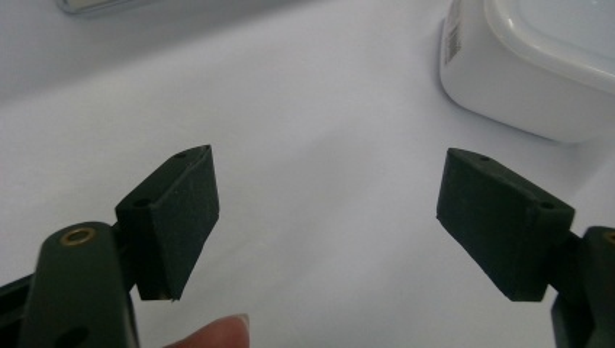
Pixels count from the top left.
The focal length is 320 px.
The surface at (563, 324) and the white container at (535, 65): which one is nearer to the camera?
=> surface at (563, 324)
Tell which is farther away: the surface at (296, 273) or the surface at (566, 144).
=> surface at (566, 144)
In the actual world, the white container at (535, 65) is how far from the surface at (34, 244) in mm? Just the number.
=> 257
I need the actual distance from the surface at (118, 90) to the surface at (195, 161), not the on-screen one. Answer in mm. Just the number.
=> 120
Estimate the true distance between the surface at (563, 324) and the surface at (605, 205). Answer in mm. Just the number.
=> 201
